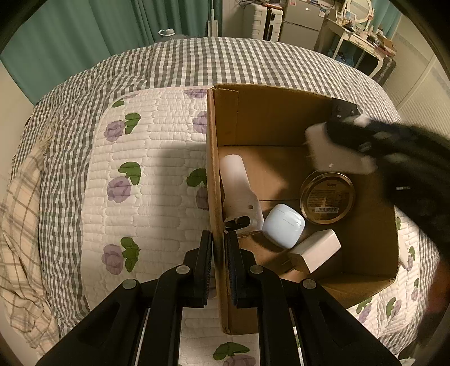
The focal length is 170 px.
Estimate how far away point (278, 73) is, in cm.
29.7
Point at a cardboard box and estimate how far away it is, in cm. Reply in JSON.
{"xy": [270, 118], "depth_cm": 18.8}
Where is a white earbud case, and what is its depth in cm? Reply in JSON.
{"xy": [284, 225], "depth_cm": 17.6}
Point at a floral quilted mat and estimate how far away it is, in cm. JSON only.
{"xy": [146, 174], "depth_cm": 22.0}
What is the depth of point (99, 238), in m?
0.194
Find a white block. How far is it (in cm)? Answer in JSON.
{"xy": [315, 250], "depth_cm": 15.8}
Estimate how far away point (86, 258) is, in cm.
18.5
